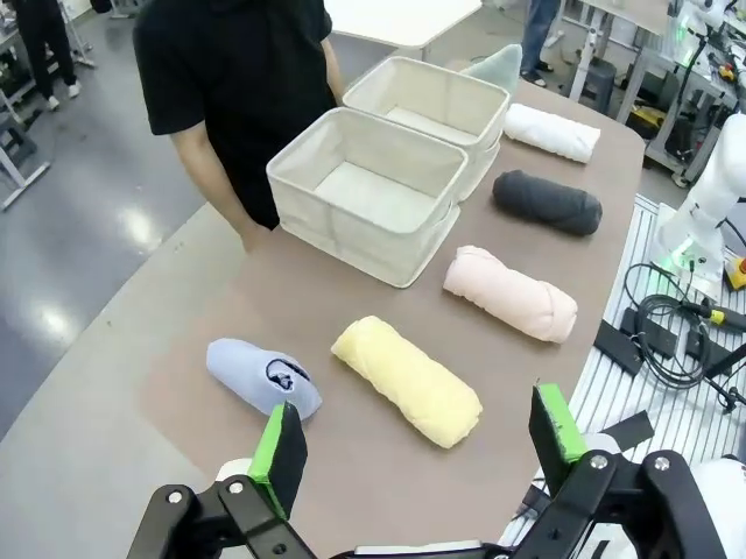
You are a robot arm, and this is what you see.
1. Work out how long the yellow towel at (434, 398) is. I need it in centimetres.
Around 21.9 centimetres.
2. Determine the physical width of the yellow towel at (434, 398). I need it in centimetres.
Around 7.6 centimetres.
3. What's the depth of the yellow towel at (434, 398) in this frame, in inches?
Around 21.1 inches.
